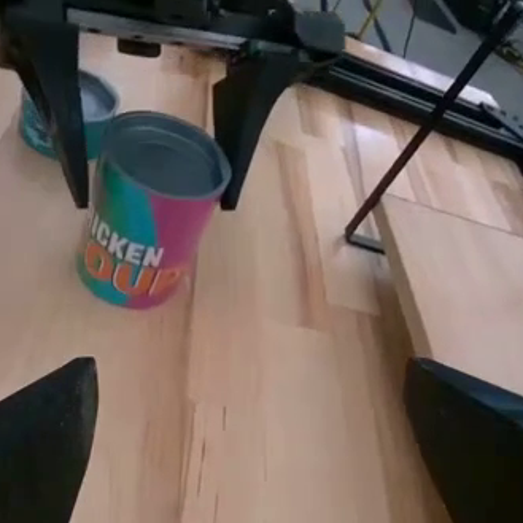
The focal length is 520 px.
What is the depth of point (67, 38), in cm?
20.3
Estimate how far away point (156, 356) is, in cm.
27.2
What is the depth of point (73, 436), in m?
0.090
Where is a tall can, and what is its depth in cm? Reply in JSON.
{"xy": [151, 204], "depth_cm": 23.6}
